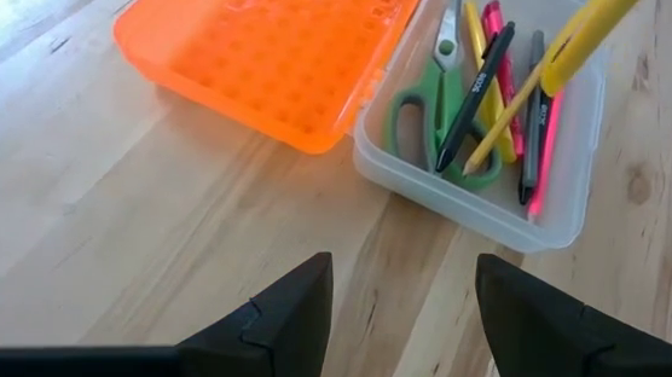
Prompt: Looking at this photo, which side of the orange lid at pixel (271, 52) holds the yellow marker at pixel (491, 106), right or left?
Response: Right

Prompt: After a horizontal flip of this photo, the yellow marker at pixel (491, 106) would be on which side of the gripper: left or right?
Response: Left

